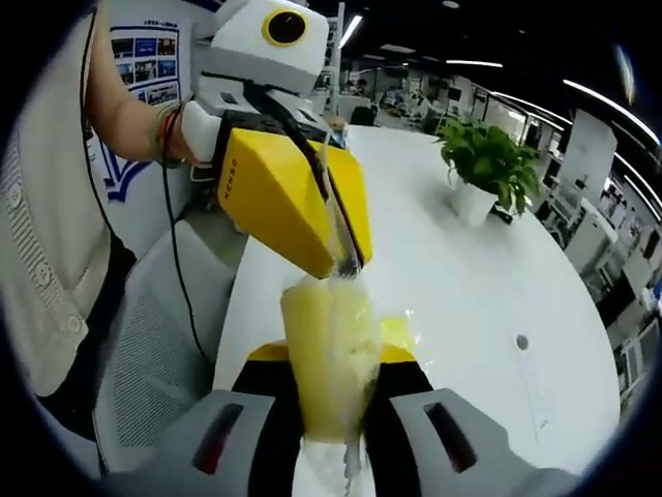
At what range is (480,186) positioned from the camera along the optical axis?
0.518 m

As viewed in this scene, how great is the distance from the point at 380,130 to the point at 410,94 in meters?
4.997

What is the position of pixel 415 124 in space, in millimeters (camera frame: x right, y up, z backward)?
(2100, 3054, -4645)

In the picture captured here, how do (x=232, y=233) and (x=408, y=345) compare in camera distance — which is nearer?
(x=408, y=345)

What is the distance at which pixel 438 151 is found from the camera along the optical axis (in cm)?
120.9

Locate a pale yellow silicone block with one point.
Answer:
(323, 343)

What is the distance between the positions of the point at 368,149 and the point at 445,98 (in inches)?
217.27

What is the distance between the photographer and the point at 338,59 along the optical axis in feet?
4.995

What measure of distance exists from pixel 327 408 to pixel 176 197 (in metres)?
2.312

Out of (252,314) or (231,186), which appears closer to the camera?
(231,186)

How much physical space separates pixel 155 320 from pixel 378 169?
2.917 ft

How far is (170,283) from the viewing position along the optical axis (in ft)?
0.904

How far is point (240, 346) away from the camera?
31.8cm

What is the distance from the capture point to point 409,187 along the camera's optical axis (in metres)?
0.758

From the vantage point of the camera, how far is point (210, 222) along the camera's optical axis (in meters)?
1.843

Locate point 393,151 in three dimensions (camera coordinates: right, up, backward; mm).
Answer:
(332, 508, -1076)

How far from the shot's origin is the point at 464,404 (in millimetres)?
45

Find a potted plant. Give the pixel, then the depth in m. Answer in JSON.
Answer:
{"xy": [486, 166], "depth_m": 0.439}

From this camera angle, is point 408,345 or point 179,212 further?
point 179,212

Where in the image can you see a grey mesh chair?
(155,343)
